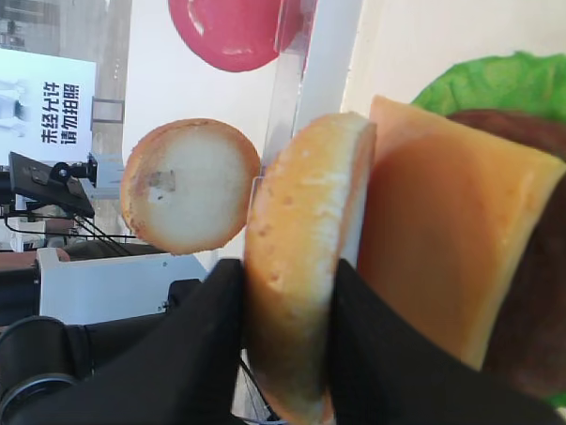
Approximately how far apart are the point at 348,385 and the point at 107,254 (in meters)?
1.038

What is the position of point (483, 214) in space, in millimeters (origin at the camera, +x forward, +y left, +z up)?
(134, -59, 0)

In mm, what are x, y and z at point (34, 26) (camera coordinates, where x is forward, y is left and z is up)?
(5146, 2810, 2102)

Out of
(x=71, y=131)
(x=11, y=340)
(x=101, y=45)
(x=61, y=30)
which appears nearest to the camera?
(x=11, y=340)

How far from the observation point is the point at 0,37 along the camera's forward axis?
5056mm

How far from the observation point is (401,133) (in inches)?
6.25

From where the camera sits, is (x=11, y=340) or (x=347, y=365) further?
(x=11, y=340)

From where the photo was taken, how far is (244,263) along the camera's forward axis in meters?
0.113

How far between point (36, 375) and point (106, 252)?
712 mm

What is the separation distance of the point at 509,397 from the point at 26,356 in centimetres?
41.9

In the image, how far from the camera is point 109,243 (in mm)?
1117

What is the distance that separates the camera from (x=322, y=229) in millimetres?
102

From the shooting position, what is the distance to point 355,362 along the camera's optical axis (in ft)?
0.275

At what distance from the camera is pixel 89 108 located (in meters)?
2.548

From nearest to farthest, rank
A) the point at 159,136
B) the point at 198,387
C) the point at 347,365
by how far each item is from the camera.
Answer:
the point at 198,387 → the point at 347,365 → the point at 159,136

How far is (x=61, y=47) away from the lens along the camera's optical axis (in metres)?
5.393

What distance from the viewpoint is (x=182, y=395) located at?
6.2 cm

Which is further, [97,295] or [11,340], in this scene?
[97,295]

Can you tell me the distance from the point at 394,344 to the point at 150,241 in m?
0.249

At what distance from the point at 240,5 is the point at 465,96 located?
0.506 ft

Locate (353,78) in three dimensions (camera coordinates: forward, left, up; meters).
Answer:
(0.254, -0.039, 0.075)

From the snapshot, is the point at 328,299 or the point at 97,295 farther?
the point at 97,295

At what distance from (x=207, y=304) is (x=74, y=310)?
878mm
